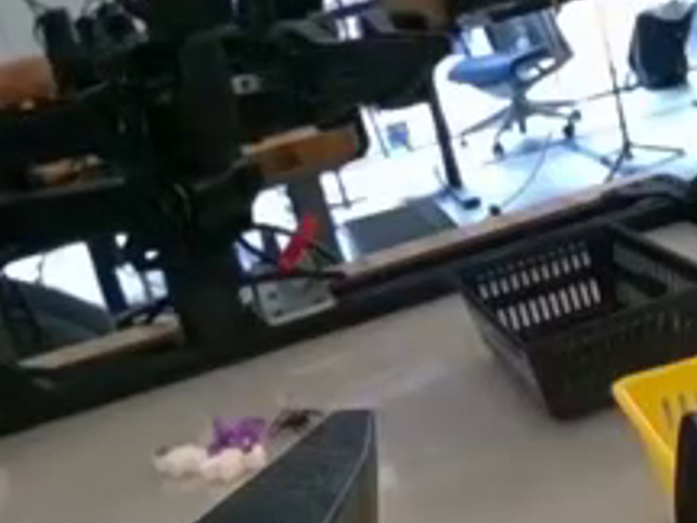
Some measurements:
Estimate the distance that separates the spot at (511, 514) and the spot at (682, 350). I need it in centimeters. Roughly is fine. I get 13 centimeters.
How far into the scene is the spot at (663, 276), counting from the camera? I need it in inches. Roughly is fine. 23 inches from the camera.
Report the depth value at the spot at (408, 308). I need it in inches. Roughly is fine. Somewhere near 30 inches.
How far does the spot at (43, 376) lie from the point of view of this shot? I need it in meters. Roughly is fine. It's roughly 0.77 meters from the lens.
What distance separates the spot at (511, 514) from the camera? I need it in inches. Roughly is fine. About 18 inches from the camera.
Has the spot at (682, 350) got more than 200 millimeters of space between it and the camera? yes
